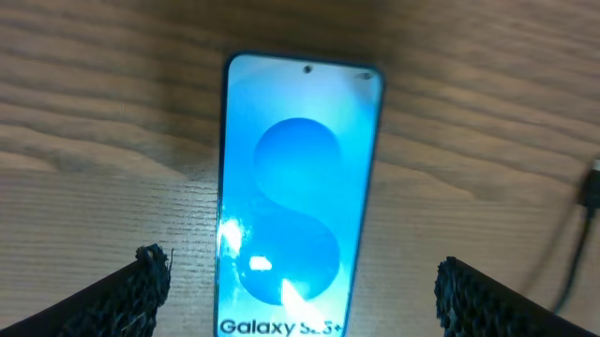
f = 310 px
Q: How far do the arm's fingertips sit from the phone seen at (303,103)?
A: 8.0 cm
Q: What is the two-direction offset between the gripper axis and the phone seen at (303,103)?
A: right 0.1 cm; up 3.7 cm
